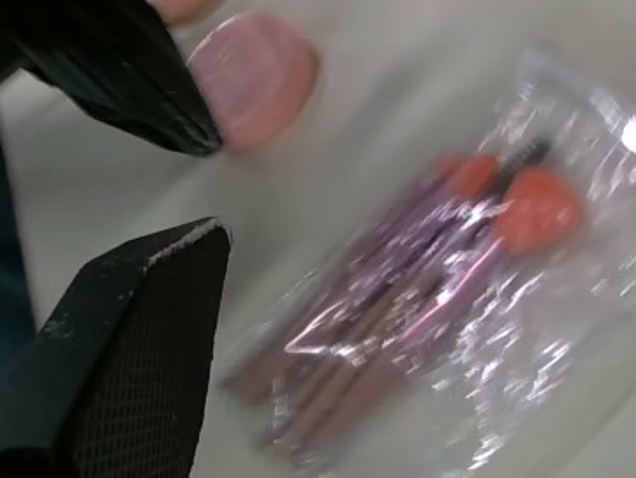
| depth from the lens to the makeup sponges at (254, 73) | 26.7 centimeters |
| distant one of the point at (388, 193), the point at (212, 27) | the point at (212, 27) |
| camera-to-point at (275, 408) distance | 21.8 centimeters |
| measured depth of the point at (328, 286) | 22.3 centimeters |
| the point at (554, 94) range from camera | 20.7 centimeters |
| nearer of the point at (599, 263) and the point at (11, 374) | the point at (11, 374) |
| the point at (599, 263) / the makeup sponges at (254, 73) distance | 15.0 centimeters |
